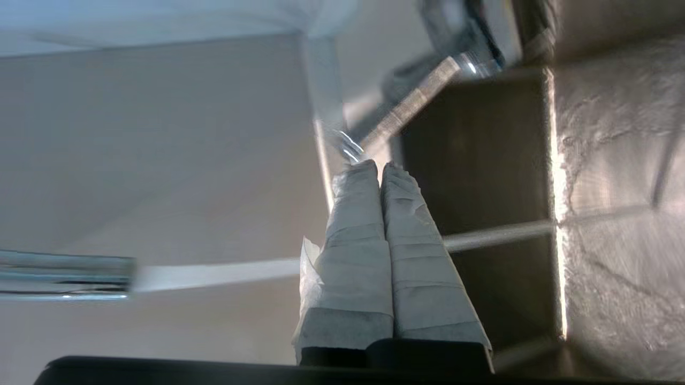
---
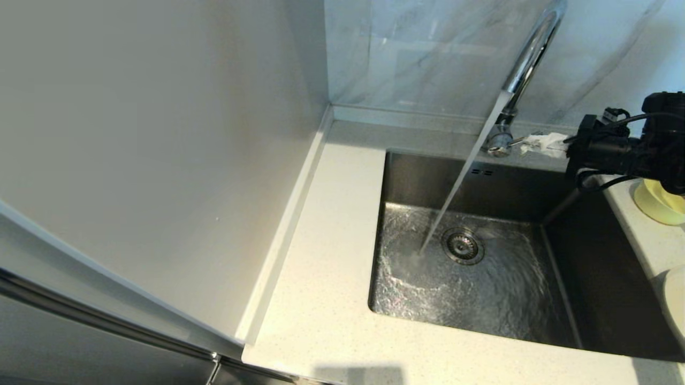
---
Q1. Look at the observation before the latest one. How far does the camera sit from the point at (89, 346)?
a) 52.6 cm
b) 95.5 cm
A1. a)

